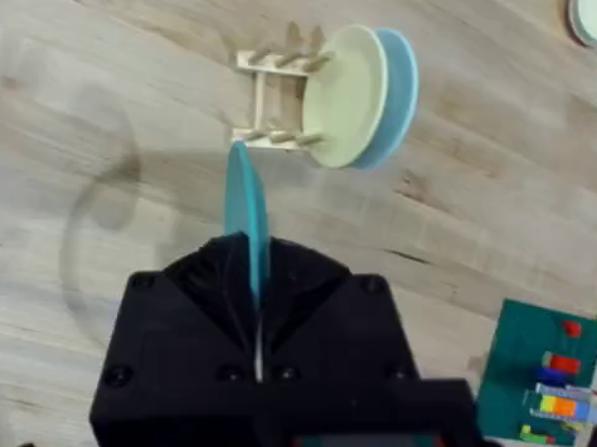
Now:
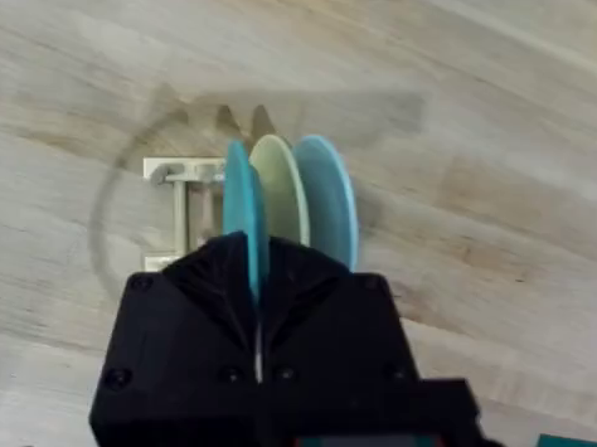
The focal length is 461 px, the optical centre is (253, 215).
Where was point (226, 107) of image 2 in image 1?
[293, 23]
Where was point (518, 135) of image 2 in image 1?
[490, 67]
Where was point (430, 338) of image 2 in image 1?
[429, 216]
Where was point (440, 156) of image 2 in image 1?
[438, 77]
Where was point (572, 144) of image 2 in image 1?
[525, 77]
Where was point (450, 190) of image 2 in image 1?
[445, 103]
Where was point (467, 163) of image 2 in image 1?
[457, 83]
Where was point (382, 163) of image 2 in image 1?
hidden
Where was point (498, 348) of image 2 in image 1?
[476, 227]
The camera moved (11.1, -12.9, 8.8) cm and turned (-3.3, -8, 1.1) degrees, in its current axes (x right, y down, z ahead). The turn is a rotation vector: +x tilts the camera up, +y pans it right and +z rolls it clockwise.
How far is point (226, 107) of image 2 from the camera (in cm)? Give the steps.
In image 1: (293, 23)
Lens distortion: small
With the camera's turn undone = (293, 23) rotated by (3.3, 8, -1.1) degrees = (357, -15)
Disparity in x = 357 - 226 = 131 px
Pixels from centre = 357 - 253 = 104 px
Depth = (focal length * move right - pixels from centre * move ahead) / disparity = (461 * 11.1 - 104 * 8.8) / 131 = (5117.1 - 915.2) / 131 = 4201.9 / 131 = 32.1 cm
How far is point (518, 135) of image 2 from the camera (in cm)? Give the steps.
In image 1: (490, 67)
Lens distortion: small
With the camera's turn undone = (490, 67) rotated by (3.3, 8, -1.1) degrees = (581, 17)
Disparity in y = 17 - 135 = -118 px
Pixels from centre = 17 - 215 = -198 px
Depth = (focal length * move down - pixels from centre * move ahead) / disparity = (461 * (-12.9) - (-198) * 8.8) / (-118) = (-5946.9 - (-1742.4)) / (-118) = -4204.5 / (-118) = 35.6 cm
